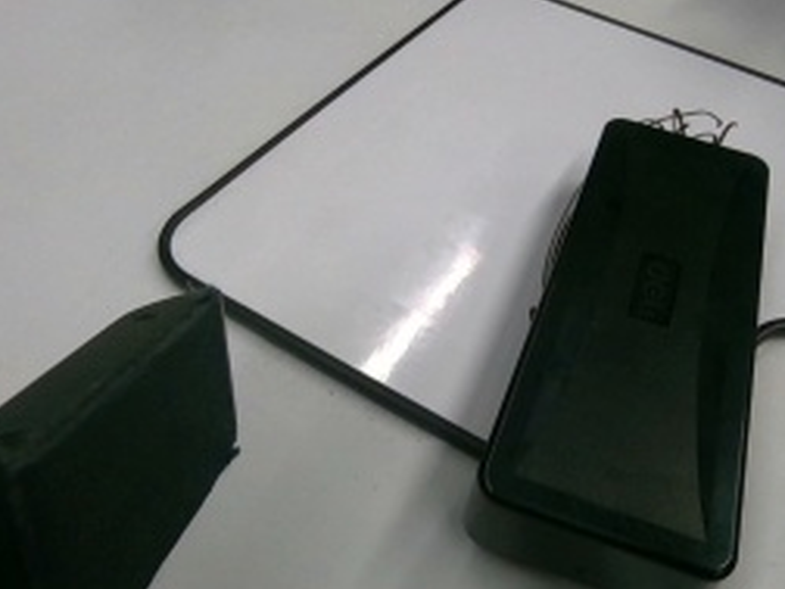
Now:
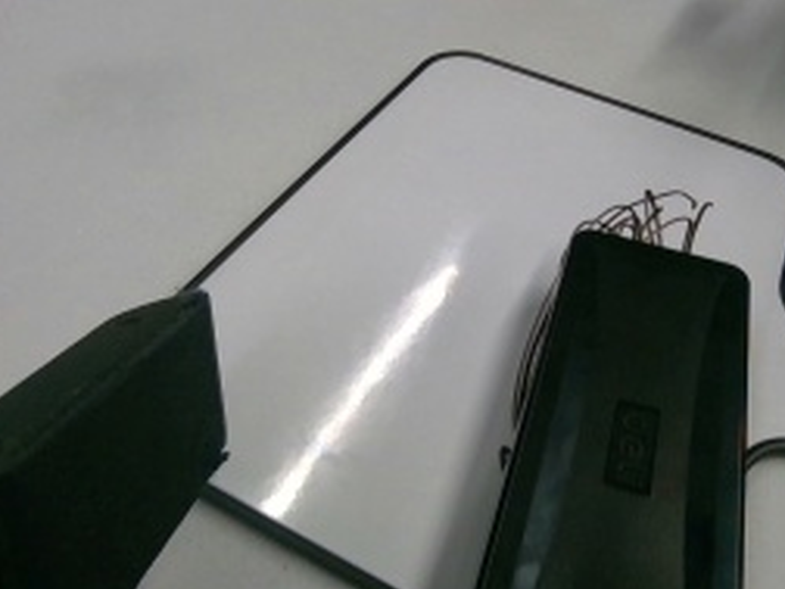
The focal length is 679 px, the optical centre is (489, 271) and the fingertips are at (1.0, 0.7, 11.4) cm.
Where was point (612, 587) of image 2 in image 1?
[630, 394]
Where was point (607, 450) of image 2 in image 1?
[631, 291]
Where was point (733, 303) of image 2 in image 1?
[754, 185]
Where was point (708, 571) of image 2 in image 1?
[719, 386]
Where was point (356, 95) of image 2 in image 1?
[400, 17]
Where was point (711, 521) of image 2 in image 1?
[725, 348]
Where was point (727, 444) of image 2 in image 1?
[742, 297]
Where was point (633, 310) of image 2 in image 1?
[660, 184]
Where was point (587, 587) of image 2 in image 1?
[607, 393]
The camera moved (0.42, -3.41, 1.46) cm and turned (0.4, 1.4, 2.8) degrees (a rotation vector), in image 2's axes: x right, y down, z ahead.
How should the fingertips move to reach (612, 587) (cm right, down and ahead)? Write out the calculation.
Match in image 1: (630, 394)
Lens distortion: small
Without the rotation = (630, 394) rotated by (-0.4, -1.4, -2.8) degrees = (619, 392)
Shift in y = 392 - 587 = -195 px
Pixels from centre = 392 - 271 = 121 px
Depth = (focal length * move down - pixels from centre * move ahead) / shift = (679 * (-3.41) - 121 * 1.46) / (-195) = (-2315.39 - 176.66) / (-195) = -2492.05 / (-195) = 12.8 cm
Right of the camera = (x - centre x) * depth / focal length = (612 - 489) * 12.8 / 679 = 2.3 cm
Down from the camera = (y - centre y) * depth / focal length = (587 - 271) * 12.8 / 679 = 6.0 cm
From the fingertips = (right, down, depth) - fingertips = (2.3, 6.0, 12.8) - (1.0, 0.7, 11.4) = (1.3, 5.3, 1.4) cm
Would the fingertips close on that exact spot? no
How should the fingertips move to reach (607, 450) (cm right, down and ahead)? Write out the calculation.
Match in image 1: (631, 291)
Lens distortion: small
Without the rotation = (631, 291) rotated by (-0.4, -1.4, -2.8) degrees = (615, 289)
Shift in y = 289 - 450 = -161 px
Pixels from centre = 289 - 271 = 18 px
Depth = (focal length * move down - pixels from centre * move ahead) / shift = (679 * (-3.41) - 18 * 1.46) / (-161) = (-2315.39 - 26.28) / (-161) = -2341.67 / (-161) = 14.5 cm
Right of the camera = (x - centre x) * depth / focal length = (607 - 489) * 14.5 / 679 = 2.5 cm
Down from the camera = (y - centre y) * depth / focal length = (450 - 271) * 14.5 / 679 = 3.8 cm
From the fingertips = (right, down, depth) - fingertips = (2.5, 3.8, 14.5) - (1.0, 0.7, 11.4) = (1.5, 3.1, 3.1) cm
Would the fingertips close on that exact spot? no
